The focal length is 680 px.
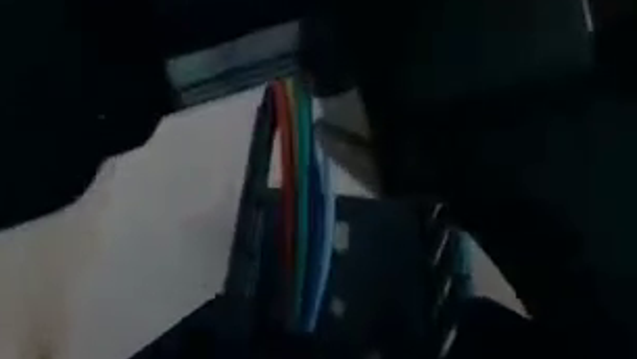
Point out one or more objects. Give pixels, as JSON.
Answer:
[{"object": "cables", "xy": [293, 228]}]

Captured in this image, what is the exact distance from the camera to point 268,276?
11.6 centimetres

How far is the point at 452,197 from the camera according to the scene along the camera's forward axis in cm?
9.1

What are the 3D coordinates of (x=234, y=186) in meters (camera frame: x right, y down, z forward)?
(-0.027, 0.002, 0.215)

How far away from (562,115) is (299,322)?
53mm

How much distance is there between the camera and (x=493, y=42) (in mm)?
84

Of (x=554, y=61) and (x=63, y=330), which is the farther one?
(x=63, y=330)

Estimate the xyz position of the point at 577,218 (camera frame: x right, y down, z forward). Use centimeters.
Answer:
(3.6, 0.5, 9.5)

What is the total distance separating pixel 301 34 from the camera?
88 millimetres

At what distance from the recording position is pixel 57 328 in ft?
0.568

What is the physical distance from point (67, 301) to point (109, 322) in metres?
0.014

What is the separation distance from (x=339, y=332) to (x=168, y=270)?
9.0 centimetres

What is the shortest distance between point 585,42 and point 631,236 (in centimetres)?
2.9

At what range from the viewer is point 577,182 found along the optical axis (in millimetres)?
93

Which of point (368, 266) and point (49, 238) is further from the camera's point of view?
point (49, 238)

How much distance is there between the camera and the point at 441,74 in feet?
0.276

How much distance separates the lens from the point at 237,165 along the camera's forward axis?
222mm
